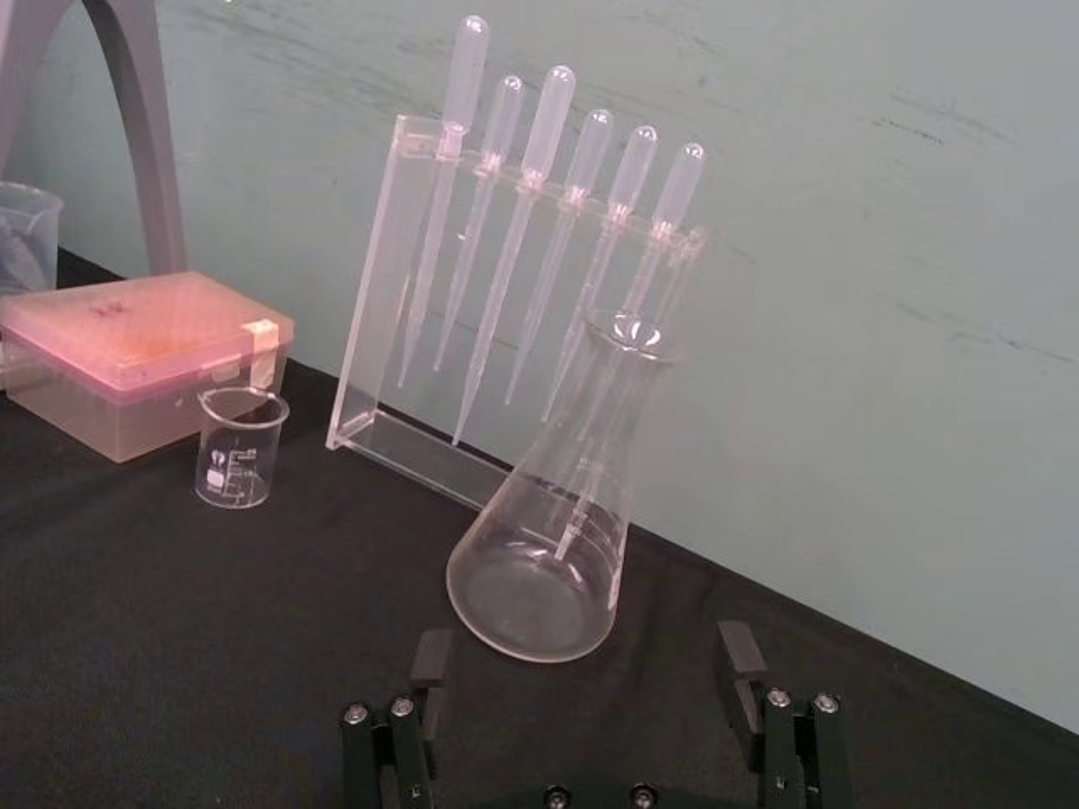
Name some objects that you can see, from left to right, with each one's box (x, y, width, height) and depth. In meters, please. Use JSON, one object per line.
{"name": "clear plastic container", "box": [0, 273, 293, 189], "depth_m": 0.303}
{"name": "gray plastic stand", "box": [0, 0, 187, 275], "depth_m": 0.324}
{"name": "small glass beaker", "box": [196, 386, 92, 123], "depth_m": 0.301}
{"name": "clear plastic pipette", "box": [398, 15, 91, 371], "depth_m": 0.303}
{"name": "clear plastic pipette", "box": [433, 76, 90, 295], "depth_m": 0.316}
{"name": "clear glass erlenmeyer flask", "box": [447, 312, 226, 350], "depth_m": 0.328}
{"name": "clear plastic pipette", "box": [454, 66, 121, 379], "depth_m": 0.308}
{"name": "clear plastic pipette", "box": [504, 110, 108, 294], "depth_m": 0.318}
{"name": "clear plastic pipette", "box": [543, 125, 116, 296], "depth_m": 0.313}
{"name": "clear plastic pipette", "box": [622, 143, 84, 169], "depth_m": 0.308}

